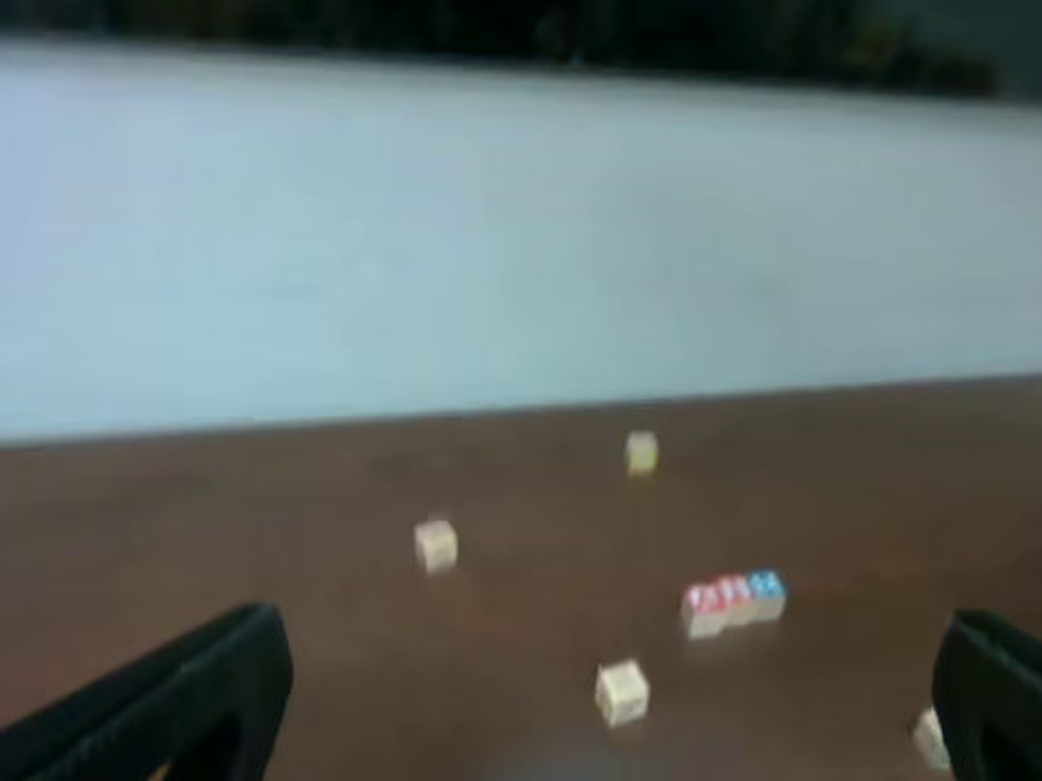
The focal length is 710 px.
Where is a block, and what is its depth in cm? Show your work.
Pixel: (624, 686)
Edges: (615, 663), (629, 720)
Size in pixels = √((629 - 615)² + (720 - 663)²) = 59 px
True size ≈ 4.3 cm
Distance from the camera = focal length × true size / size in pixels = 710 × 4.3 / 59 = 51.7 cm
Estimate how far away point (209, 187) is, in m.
0.711
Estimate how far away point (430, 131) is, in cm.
73.7
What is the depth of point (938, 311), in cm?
101.3
